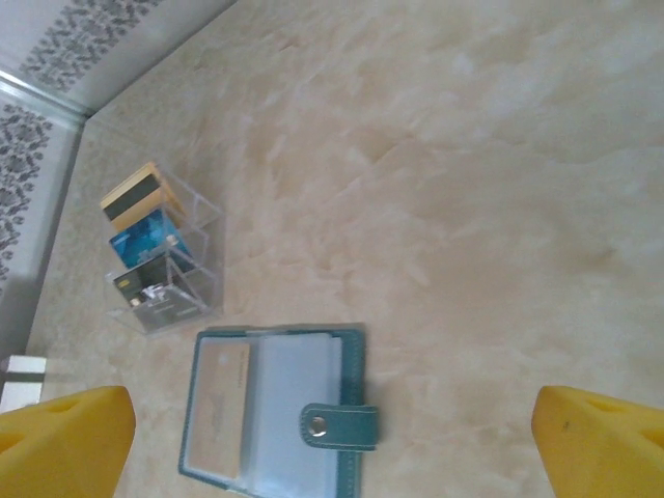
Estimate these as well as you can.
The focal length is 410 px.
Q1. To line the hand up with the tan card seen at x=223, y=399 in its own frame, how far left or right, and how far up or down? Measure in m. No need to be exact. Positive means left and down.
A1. +0.08, +0.14

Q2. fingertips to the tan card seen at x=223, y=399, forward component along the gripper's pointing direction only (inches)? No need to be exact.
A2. 6

